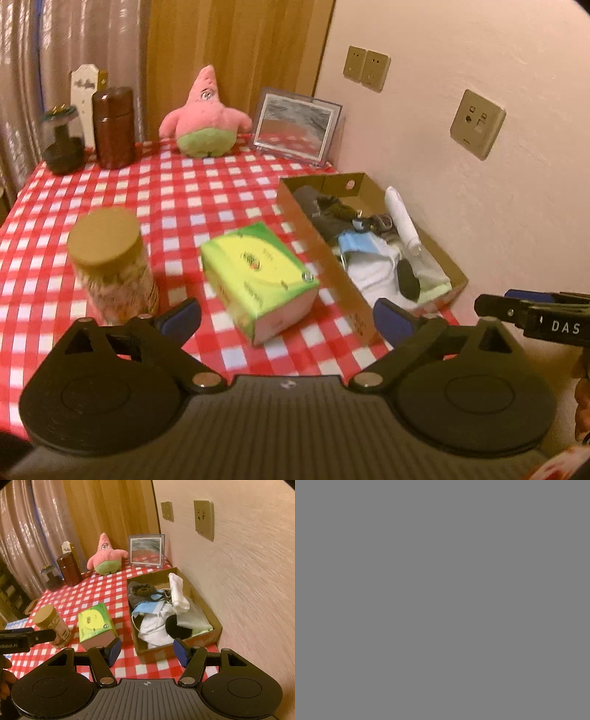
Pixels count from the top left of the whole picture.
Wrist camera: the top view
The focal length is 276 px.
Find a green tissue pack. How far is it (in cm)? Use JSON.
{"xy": [260, 279], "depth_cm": 30.6}
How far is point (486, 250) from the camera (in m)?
0.35
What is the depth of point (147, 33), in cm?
102.9
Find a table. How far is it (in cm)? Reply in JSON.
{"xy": [155, 192], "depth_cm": 53.1}
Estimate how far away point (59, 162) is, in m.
0.49
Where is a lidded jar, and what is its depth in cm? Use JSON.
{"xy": [111, 262], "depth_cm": 23.5}
